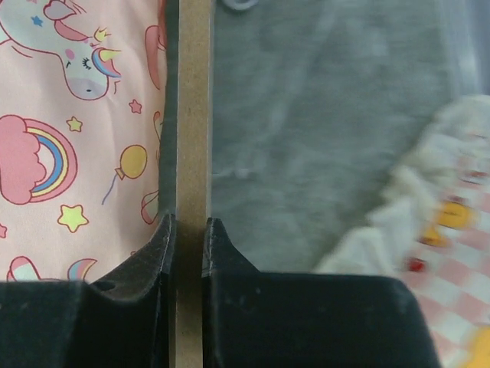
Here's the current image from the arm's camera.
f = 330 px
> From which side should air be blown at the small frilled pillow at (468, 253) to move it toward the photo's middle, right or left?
Right
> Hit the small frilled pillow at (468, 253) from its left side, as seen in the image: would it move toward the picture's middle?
No
